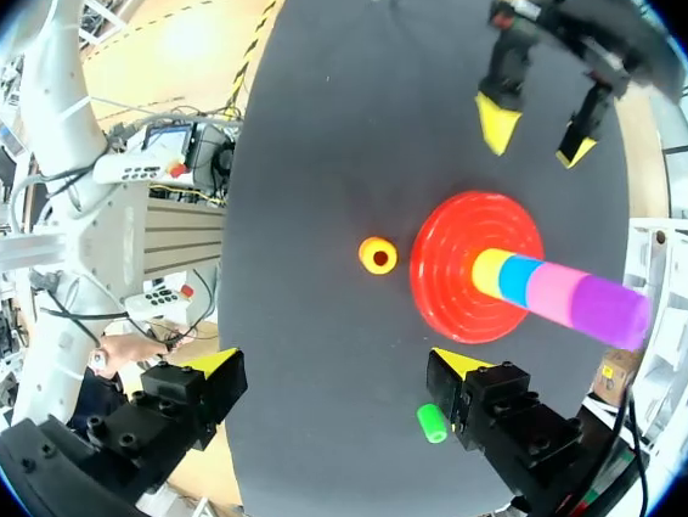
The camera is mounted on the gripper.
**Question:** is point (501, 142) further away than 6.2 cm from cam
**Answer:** Yes.

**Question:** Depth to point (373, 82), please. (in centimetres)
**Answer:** 24.4 cm.

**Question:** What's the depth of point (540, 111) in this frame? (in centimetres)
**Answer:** 22.9 cm.

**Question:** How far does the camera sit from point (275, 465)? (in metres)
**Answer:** 0.305 m.

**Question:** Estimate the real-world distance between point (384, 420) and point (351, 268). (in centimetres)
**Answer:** 20.5 cm.

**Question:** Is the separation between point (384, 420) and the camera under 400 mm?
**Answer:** Yes.

